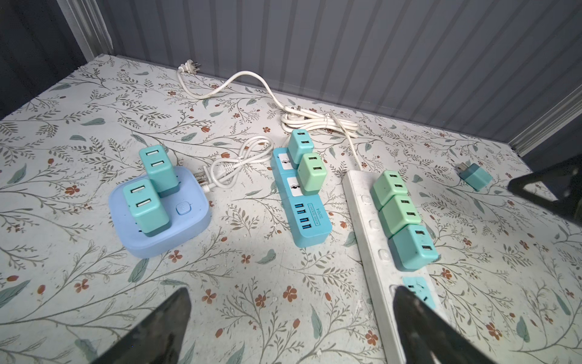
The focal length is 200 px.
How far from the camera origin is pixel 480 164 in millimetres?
517

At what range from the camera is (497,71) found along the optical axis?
1.667ft

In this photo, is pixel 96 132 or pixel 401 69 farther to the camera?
pixel 401 69

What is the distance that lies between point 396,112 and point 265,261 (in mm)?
559

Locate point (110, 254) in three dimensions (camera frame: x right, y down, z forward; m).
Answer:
(-0.209, 0.078, 0.235)

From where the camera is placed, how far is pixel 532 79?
1.703ft

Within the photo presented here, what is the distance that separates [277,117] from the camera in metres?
0.458

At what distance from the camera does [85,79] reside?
0.403m

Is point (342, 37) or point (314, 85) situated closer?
point (342, 37)

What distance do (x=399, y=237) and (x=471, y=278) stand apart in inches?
6.45

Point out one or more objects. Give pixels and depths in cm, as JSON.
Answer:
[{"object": "light blue cube socket", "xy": [164, 233], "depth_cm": 23.1}]

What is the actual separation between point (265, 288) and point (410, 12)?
1.866 ft

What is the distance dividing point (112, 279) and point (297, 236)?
0.213 meters

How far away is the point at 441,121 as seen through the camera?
0.618 meters

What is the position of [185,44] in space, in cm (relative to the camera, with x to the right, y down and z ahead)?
(-25.6, -31.0, 49.2)

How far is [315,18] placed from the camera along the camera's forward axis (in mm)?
447

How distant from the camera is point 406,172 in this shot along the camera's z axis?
1.433 feet

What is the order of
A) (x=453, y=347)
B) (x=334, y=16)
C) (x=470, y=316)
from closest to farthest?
(x=453, y=347) → (x=470, y=316) → (x=334, y=16)
